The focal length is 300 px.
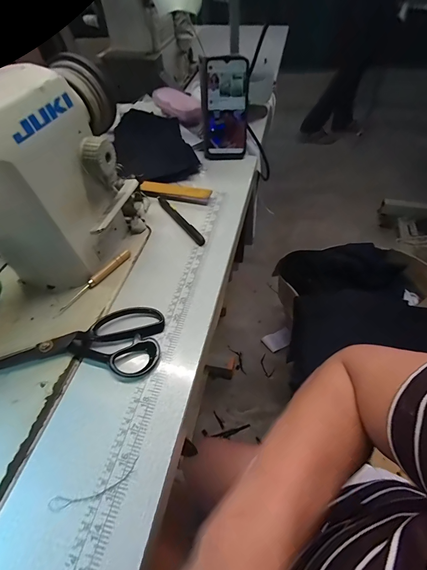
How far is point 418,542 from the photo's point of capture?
0.16m

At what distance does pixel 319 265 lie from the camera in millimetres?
873

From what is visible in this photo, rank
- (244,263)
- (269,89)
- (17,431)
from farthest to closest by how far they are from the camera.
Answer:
(244,263) > (269,89) > (17,431)

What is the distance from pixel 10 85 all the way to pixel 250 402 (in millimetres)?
1020

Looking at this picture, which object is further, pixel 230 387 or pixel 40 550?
pixel 230 387

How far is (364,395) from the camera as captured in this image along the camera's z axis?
0.788 ft

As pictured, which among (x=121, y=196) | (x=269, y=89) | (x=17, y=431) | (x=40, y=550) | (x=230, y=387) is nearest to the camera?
(x=40, y=550)

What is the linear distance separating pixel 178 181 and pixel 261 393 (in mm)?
811

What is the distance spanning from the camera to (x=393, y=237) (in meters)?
1.64

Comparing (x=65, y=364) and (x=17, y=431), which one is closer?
(x=17, y=431)

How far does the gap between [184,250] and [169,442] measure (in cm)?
26.1

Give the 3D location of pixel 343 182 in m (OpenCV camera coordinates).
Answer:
(0.714, -0.563, 1.659)

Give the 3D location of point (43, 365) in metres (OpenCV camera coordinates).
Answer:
(-0.182, 0.086, 0.322)

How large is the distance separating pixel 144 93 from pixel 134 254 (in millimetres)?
559

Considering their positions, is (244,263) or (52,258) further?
(244,263)

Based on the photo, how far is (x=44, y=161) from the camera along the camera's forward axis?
11.37 inches

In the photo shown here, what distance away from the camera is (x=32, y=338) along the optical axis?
1.119 feet

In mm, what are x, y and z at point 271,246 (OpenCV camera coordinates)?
(329, -217, 1710)

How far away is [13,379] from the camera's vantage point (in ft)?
1.04

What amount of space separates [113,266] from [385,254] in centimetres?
91.3

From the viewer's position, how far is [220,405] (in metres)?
1.02

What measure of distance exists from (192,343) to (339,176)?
1.63m

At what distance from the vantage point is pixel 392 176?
5.123ft
